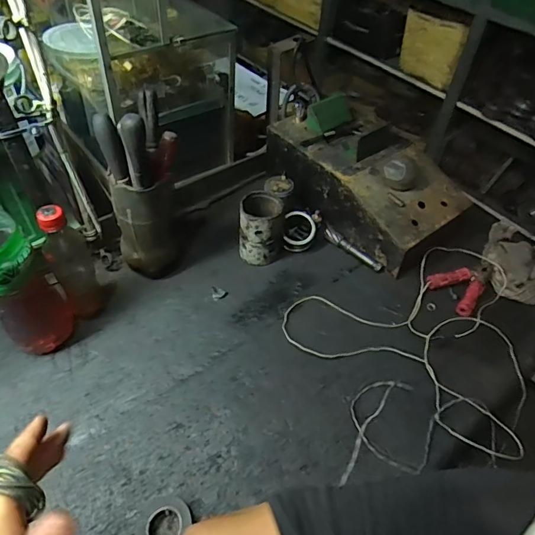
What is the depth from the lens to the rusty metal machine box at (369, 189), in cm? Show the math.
Edges: (292, 114), (442, 240)
Physical span across the view ≈ 35.6 cm
Span in pixels = √((442 − 292)² + (240 − 114)²) = 196 px
Focal length ≈ 450 px
Depth = focal length × physical span / span in pixels = 450 × 35.6 / 196 = 81.7 cm
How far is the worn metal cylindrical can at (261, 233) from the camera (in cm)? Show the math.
Edges: (262, 190), (260, 266)
Physical span across the view ≈ 12.5 cm
Span in pixels = √((262 − 260)² + (266 − 190)²) = 76 px
Depth = focal length × physical span / span in pixels = 450 × 12.5 / 76 = 74.0 cm
